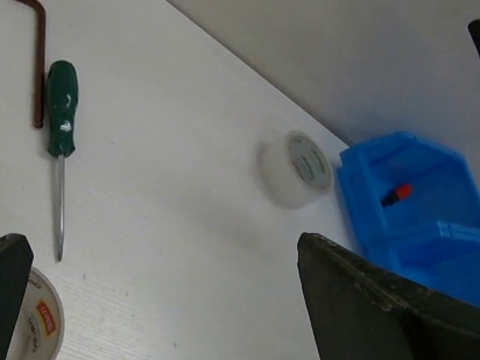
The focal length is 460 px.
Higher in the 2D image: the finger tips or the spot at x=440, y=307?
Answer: The finger tips
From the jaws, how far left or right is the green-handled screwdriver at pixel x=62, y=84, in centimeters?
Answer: Left by 10.2 cm
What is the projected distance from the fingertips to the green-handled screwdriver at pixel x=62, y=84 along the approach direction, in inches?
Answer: Around 10.6 in
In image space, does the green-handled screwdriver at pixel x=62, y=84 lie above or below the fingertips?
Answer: Above
